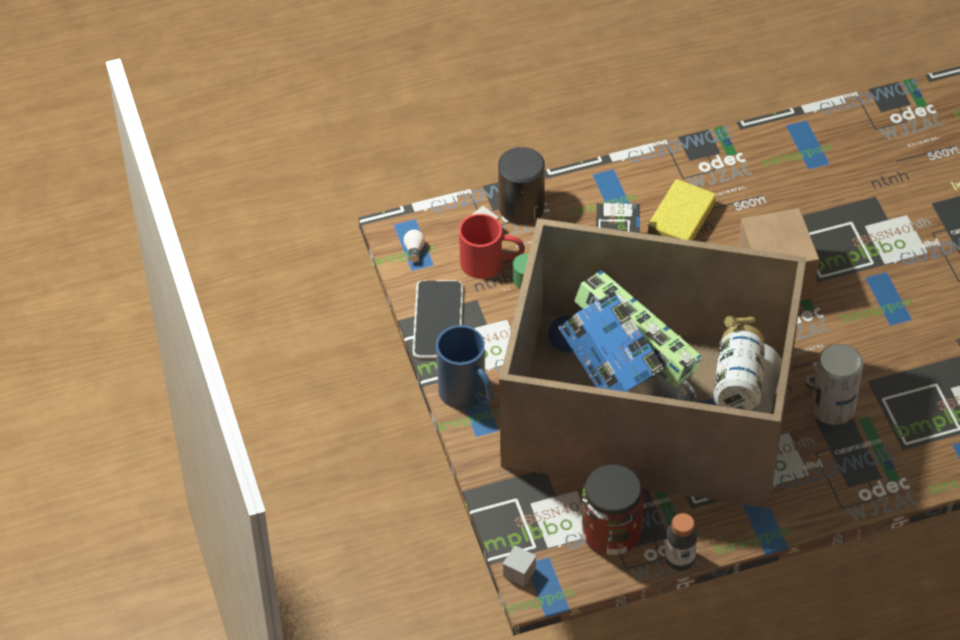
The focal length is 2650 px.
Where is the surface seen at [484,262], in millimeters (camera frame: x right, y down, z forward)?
(7, -89, 4112)

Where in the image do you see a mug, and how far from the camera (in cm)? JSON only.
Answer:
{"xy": [484, 246], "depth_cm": 408.1}

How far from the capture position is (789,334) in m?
3.793

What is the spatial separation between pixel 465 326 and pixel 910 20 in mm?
1842

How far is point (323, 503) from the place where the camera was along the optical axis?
472.3 centimetres

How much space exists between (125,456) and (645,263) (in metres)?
1.268

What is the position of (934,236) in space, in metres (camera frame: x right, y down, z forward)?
(0.717, -0.132, 4.182)

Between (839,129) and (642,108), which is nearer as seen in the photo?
(839,129)

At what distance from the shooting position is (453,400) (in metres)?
3.977

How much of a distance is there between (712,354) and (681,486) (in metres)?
0.262

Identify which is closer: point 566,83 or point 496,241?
point 496,241

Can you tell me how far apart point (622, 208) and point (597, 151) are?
109.6 cm

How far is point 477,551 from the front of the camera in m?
4.657

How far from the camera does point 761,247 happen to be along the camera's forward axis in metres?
4.048

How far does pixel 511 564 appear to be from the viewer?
3.781 meters

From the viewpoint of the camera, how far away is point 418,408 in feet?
15.901

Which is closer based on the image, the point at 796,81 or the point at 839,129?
the point at 839,129

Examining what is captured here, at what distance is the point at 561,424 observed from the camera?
12.500 ft

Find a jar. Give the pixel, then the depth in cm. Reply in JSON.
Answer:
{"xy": [740, 368], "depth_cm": 379.6}
